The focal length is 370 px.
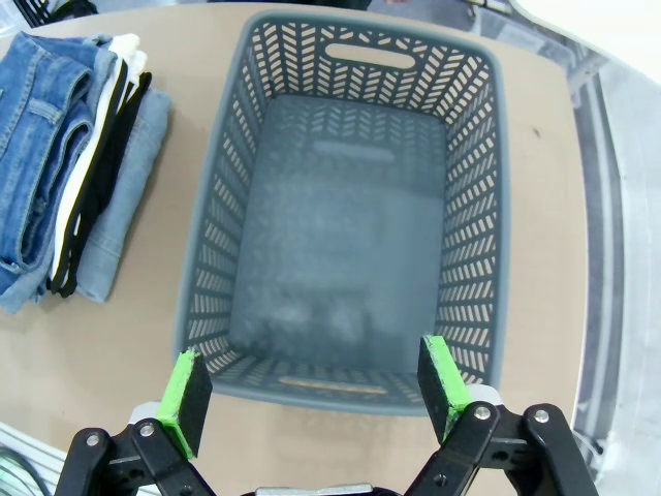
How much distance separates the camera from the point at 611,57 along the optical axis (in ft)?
1.514

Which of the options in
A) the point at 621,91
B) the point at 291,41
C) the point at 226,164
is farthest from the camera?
the point at 621,91

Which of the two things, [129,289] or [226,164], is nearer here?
[226,164]

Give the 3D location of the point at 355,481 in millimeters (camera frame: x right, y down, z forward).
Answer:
(27, 228, 336)

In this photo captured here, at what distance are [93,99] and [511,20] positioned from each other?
1804 mm

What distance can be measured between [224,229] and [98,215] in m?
0.138

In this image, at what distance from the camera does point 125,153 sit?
0.320m

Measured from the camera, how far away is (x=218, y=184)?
0.884 ft

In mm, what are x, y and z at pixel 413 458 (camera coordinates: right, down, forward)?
(86, 207, 343)

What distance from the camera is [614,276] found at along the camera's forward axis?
52.25 inches

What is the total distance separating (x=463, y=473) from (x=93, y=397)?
1.315ft

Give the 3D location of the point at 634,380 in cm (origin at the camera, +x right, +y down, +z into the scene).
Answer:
(122.8, 49.9, 109.0)

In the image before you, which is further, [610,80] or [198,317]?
[610,80]

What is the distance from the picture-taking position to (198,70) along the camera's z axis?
0.395 metres

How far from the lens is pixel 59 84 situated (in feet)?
0.779

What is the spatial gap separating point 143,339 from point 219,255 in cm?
13.8

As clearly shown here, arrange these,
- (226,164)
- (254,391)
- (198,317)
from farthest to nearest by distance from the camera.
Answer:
(226,164), (198,317), (254,391)

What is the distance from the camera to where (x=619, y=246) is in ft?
4.340

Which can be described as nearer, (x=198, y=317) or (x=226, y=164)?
(x=198, y=317)

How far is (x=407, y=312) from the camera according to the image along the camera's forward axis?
0.361m

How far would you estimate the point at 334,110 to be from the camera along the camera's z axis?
15.34 inches

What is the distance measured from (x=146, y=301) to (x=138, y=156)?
0.146 metres

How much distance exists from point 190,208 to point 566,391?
0.471m
